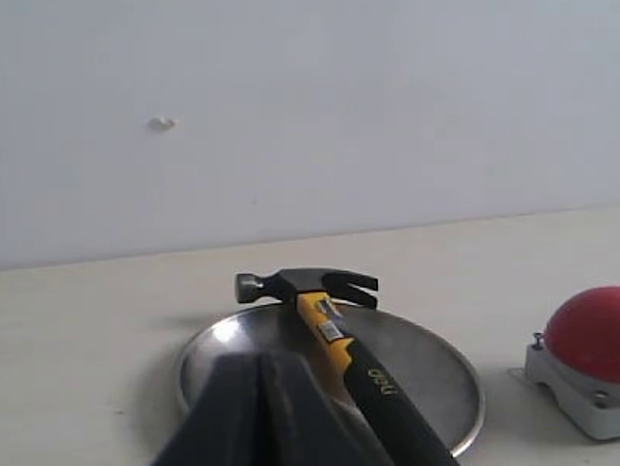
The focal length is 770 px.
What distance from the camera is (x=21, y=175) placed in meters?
0.65

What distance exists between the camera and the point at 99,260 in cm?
70.0

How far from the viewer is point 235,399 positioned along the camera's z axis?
0.324 feet

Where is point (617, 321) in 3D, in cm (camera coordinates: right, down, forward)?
(19.0, 5.4, 49.9)

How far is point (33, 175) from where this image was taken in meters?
0.65

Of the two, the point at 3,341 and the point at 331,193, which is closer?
the point at 3,341

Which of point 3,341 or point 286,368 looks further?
point 3,341

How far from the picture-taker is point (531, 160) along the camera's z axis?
0.84 m

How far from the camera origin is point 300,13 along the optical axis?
2.227 feet

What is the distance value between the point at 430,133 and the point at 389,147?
45 mm

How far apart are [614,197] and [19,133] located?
0.65m

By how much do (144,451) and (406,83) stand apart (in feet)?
1.45

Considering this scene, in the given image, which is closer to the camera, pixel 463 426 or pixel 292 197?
pixel 463 426

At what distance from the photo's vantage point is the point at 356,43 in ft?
2.33

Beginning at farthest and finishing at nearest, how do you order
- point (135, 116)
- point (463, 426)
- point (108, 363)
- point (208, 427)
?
point (135, 116) > point (108, 363) > point (463, 426) > point (208, 427)

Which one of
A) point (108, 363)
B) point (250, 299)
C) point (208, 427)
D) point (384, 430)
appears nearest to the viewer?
point (208, 427)

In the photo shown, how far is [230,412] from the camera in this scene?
9.6 cm

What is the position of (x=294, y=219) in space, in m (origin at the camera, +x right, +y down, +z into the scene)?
(-0.016, -0.013, 0.764)

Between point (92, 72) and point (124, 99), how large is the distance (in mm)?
35

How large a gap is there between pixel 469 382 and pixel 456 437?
56 millimetres

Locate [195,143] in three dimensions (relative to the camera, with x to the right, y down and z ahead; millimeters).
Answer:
(-104, -82, 694)

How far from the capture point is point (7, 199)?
0.65 metres

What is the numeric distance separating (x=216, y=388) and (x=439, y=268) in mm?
638
